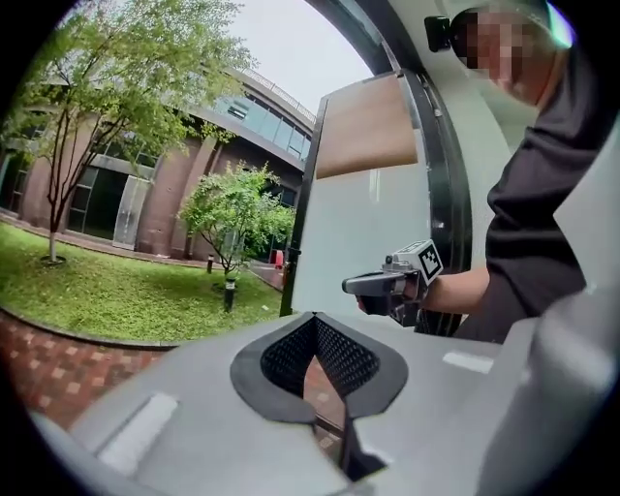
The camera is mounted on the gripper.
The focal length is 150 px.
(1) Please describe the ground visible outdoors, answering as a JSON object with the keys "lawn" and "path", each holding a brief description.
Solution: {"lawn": "green grass with trees growing in it", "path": "reddish paving in a checkered pattern"}
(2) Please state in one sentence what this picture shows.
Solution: A wide-angle view past a gripper's dark, textured jaws shows a person in dark clothing holding a handheld device with a black-and-white marker beside an open door, with a lawn, trees and a building outside.
(3) Are the camera and the door at 363,218 less than 1 m apart? Answer yes or no.
Solution: yes
(4) Of the surface at 256,247 and the surface at 241,305, which has the smaller depth?
Solution: the surface at 241,305
